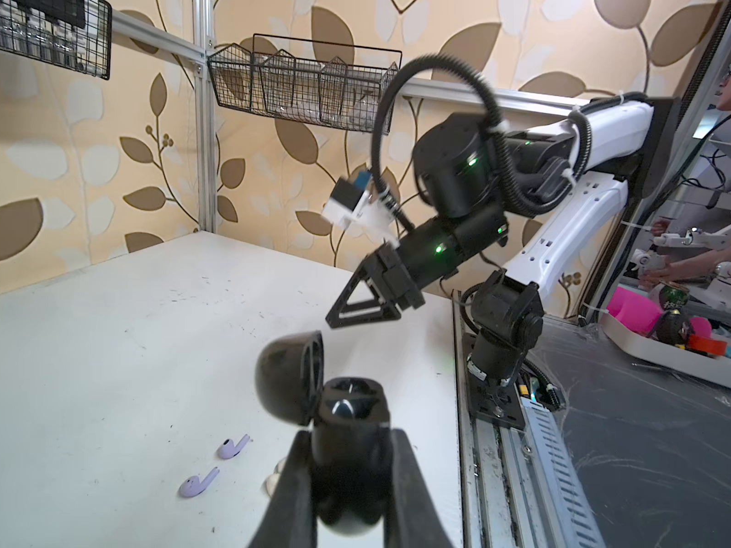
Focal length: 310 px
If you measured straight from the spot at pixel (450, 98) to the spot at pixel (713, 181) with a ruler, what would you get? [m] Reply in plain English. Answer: ~0.522 m
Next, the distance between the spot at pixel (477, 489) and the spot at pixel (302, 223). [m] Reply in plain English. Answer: Roughly 0.683 m in a straight line.
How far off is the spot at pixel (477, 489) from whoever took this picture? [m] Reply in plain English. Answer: 0.327 m.
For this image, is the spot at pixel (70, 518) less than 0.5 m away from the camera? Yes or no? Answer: Yes
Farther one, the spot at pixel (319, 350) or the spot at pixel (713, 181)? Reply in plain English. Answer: the spot at pixel (713, 181)
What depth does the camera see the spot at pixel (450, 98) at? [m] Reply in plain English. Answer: 0.644 m, roughly.
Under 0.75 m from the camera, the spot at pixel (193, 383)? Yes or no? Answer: Yes
